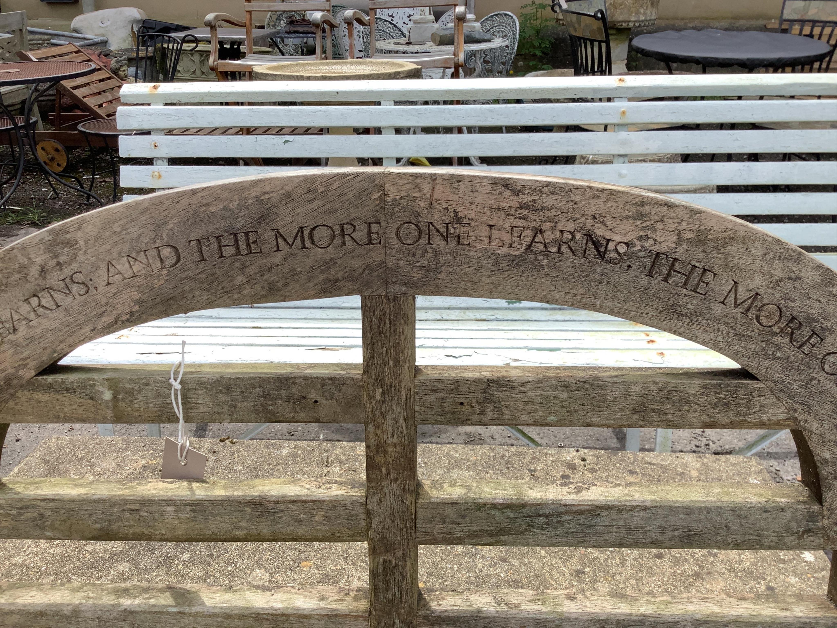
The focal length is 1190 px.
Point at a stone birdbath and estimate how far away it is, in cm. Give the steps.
Position in the image: (338, 74)
Edge pixels: (253, 77), (420, 77)
Size in pixels = 420 - 253 = 167 px
True size ~ 50.0 cm
Depth = focal length * true size / size in pixels = 1190 * 50.0 / 167 = 356.3 cm
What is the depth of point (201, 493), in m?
2.11
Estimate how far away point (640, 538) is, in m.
2.10
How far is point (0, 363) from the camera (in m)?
2.03
